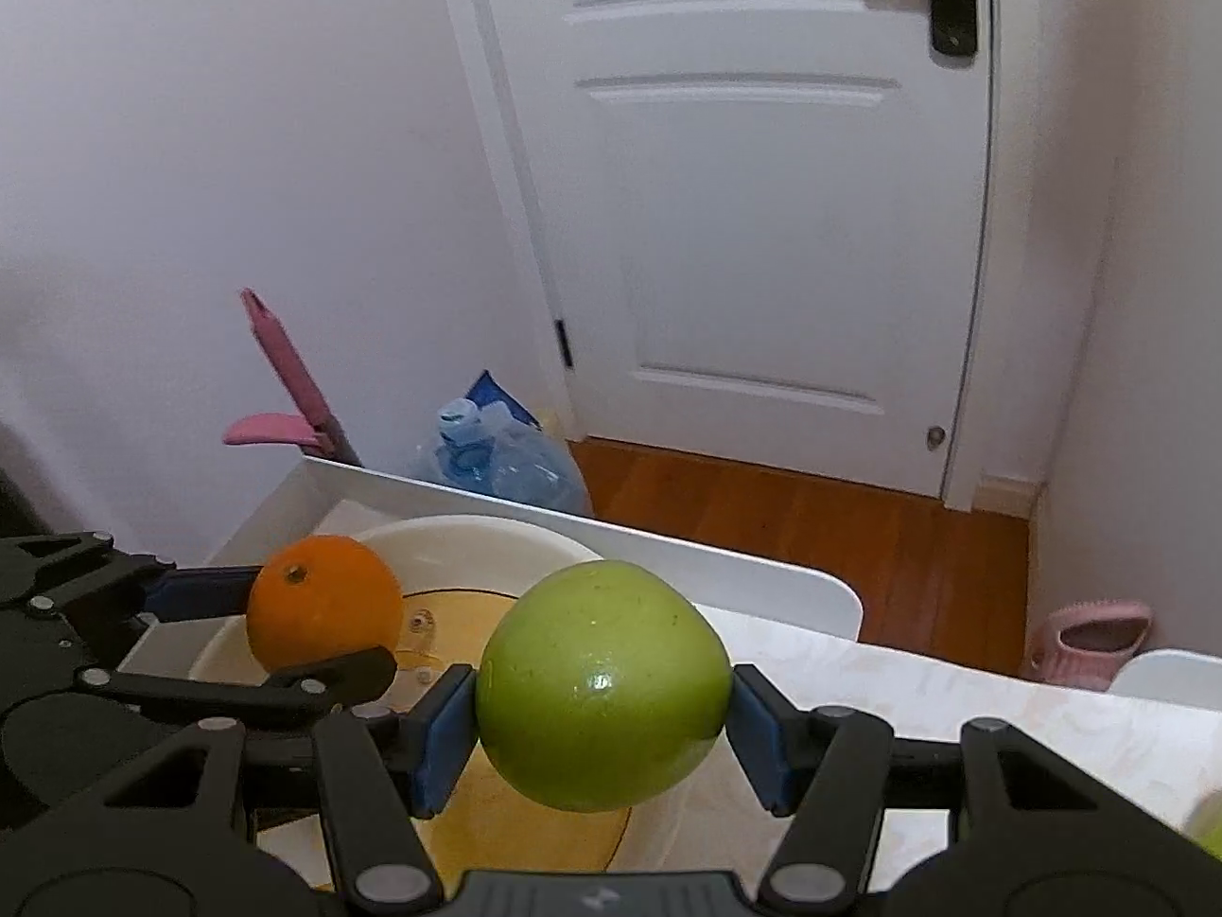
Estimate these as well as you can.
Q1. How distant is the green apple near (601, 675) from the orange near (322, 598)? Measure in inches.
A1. I get 5.3 inches.

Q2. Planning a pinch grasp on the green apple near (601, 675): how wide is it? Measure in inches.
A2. The green apple near (601, 675): about 1.9 inches.

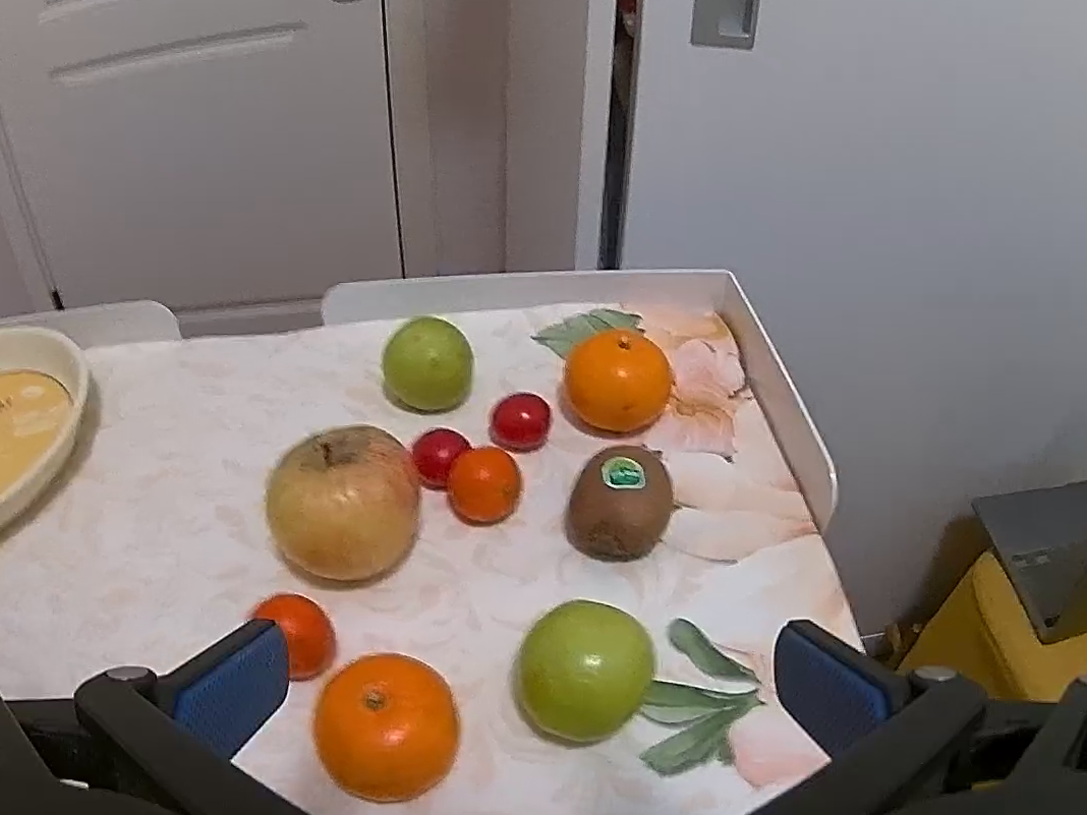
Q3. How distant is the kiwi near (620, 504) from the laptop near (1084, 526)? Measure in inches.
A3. I get 31.2 inches.

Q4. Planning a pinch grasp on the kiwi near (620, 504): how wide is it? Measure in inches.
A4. The kiwi near (620, 504): about 1.8 inches.

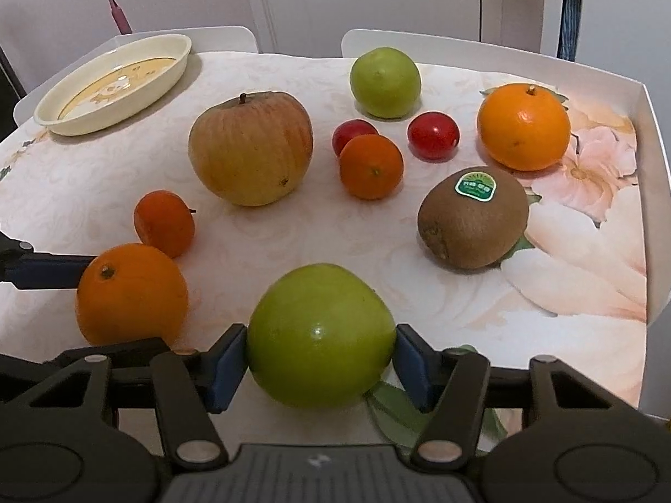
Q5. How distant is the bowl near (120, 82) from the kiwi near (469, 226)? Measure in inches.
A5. I get 17.6 inches.

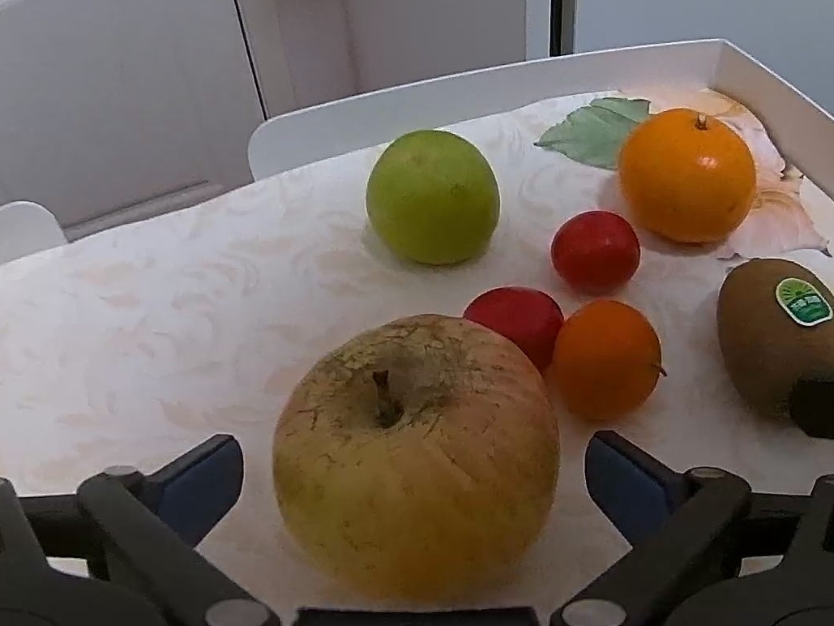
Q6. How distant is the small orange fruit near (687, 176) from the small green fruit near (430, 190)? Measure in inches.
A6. I get 3.9 inches.

